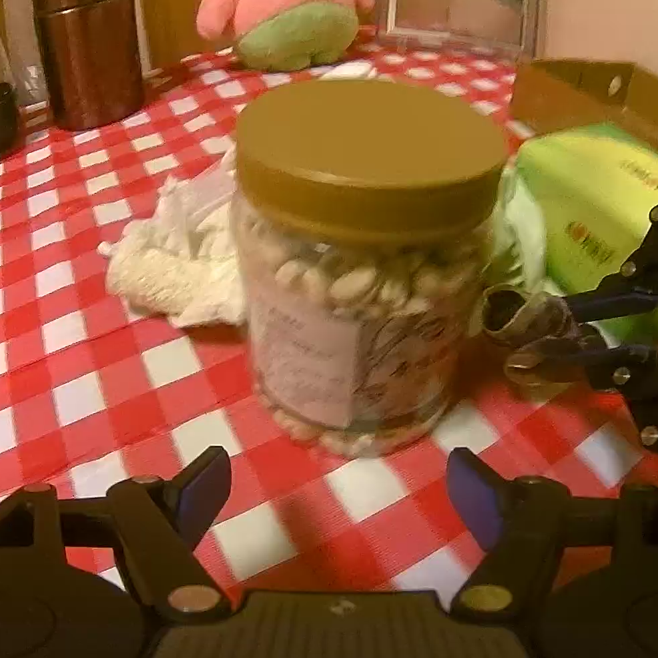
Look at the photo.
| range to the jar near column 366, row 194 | 131 mm |
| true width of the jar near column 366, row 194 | 88 mm |
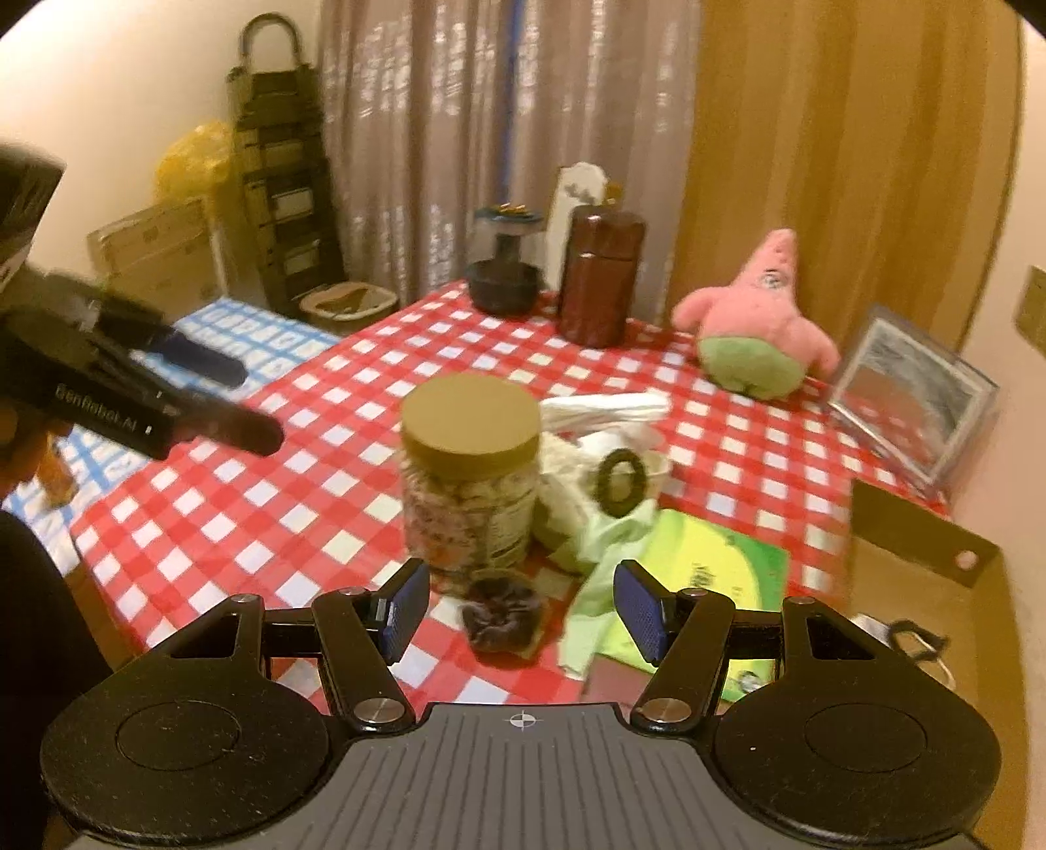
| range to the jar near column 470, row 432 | 293 mm |
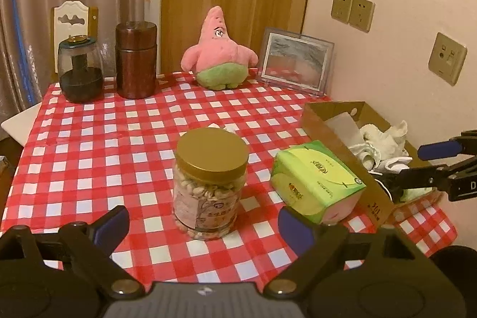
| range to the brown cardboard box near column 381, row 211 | 375 mm |
